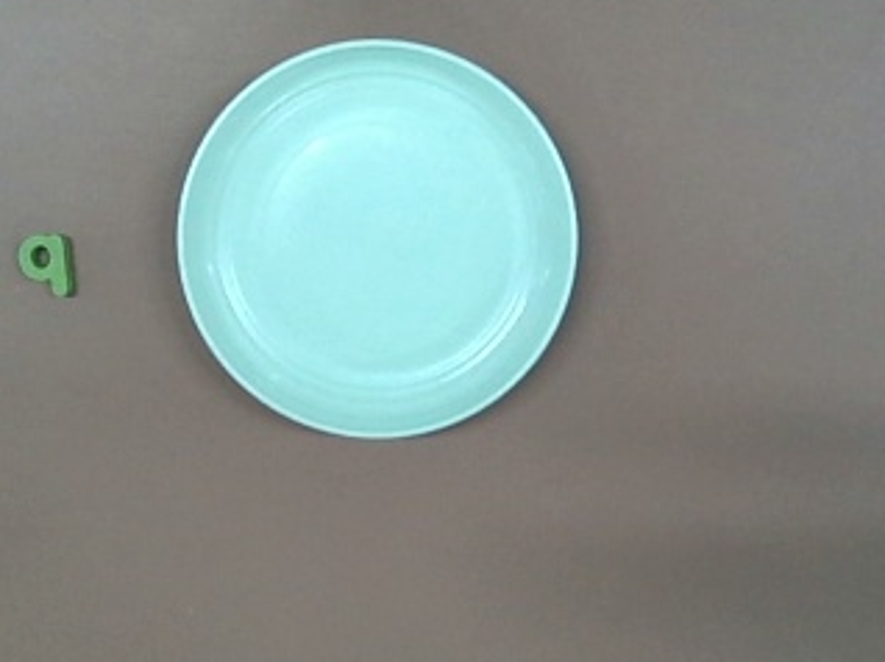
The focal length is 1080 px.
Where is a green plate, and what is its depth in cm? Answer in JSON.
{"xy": [379, 237], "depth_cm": 55.7}
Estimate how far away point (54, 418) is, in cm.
57.9
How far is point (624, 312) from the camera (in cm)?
56.6
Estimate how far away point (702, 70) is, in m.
0.548
